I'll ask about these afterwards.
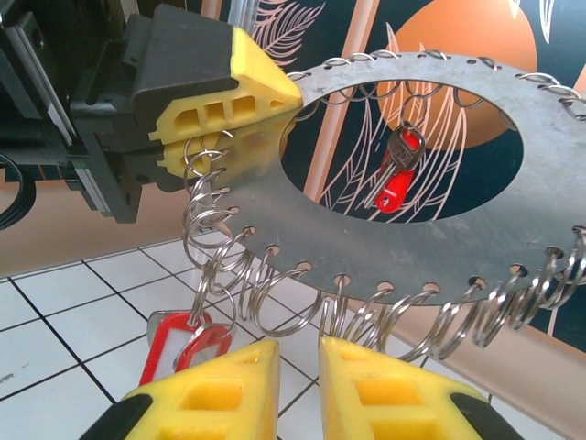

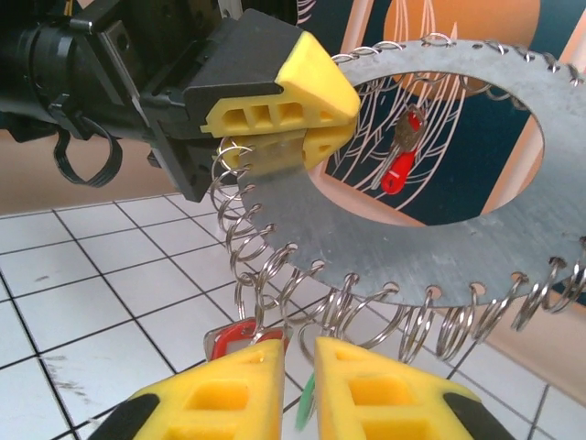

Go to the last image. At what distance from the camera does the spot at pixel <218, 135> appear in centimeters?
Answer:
roughly 15.1 cm
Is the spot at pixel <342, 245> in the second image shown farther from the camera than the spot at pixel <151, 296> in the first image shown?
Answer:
no
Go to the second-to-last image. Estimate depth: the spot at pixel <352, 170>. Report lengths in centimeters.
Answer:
roughly 66.1 cm
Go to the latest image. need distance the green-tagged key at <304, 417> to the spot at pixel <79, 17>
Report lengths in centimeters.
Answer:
roughly 36.4 cm
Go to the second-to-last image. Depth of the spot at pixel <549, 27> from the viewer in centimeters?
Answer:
roughly 46.5 cm
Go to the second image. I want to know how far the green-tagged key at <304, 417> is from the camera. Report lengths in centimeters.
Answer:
roughly 35.9 cm
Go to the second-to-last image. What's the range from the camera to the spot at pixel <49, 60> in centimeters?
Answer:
roughly 11.7 cm
